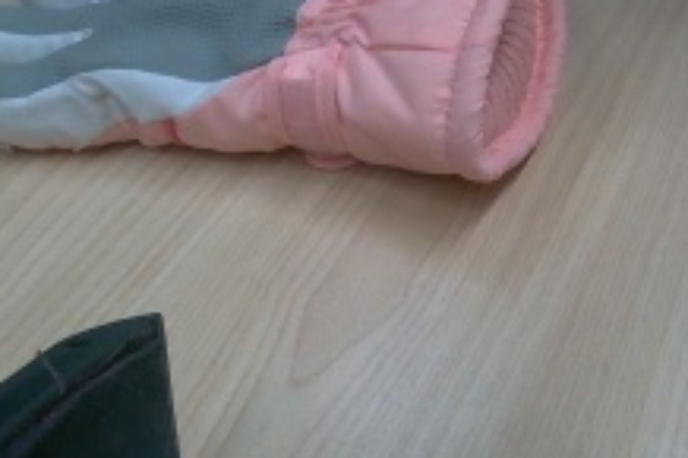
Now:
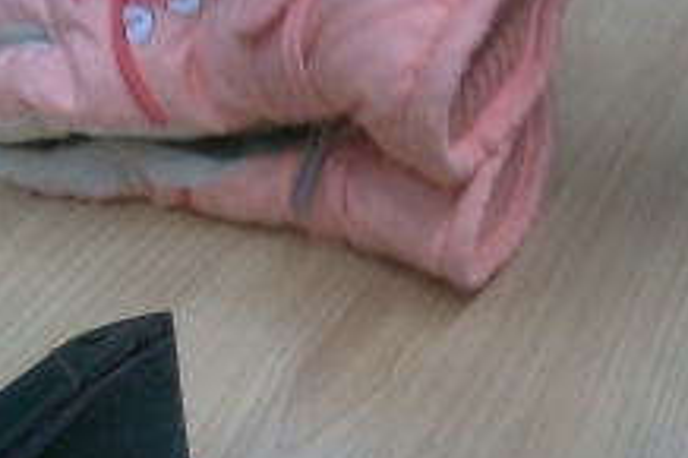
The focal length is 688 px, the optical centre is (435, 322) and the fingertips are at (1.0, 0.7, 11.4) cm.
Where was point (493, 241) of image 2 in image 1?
[509, 139]
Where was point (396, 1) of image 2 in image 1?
out of view
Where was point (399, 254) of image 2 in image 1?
[407, 164]
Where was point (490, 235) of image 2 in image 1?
[504, 133]
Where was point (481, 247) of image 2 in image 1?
[495, 145]
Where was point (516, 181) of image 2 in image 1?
[527, 79]
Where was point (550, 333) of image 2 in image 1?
[581, 234]
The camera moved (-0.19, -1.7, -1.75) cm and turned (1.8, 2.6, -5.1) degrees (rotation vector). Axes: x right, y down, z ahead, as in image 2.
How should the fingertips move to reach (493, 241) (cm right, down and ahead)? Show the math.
In image 1: (509, 139)
Lens distortion: small
Without the rotation = (509, 139) rotated by (-1.8, -2.6, 5.1) degrees = (492, 168)
Disparity in y = 168 - 241 = -73 px
Pixels from centre = 168 - 322 = -154 px
Depth = (focal length × move down - pixels from centre × move ahead) / disparity = (688 × (-1.7) - (-154) × (-1.75)) / (-73) = (-1169.6 - 269.5) / (-73) = -1439.1 / (-73) = 19.7 cm
Right of the camera = (x - centre x) × depth / focal length = (493 - 435) × 19.7 / 688 = 1.7 cm
Down from the camera = (y - centre y) × depth / focal length = (241 - 322) × 19.7 / 688 = -2.3 cm
From the fingertips = (right, down, depth) - fingertips = (1.7, -2.3, 19.7) - (1.0, 0.7, 11.4) = (0.7, -3.0, 8.3) cm
Would closing now pinch that exact spot? no
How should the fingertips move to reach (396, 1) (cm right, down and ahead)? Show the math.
In image 1: out of view, so can't triangulate
Depth by eye ≈ 15.7 cm
Right of the camera = (x - centre x) × depth / focal length = (396 - 435) × 15.7 / 688 = -0.9 cm
Down from the camera = (y - centre y) × depth / focal length = (1 - 322) × 15.7 / 688 = -7.3 cm
From the fingertips = (right, down, depth) - fingertips = (-0.9, -7.3, 15.7) - (1.0, 0.7, 11.4) = (-1.9, -8.0, 4.3) cm
Would closing now pinch that exact spot? no
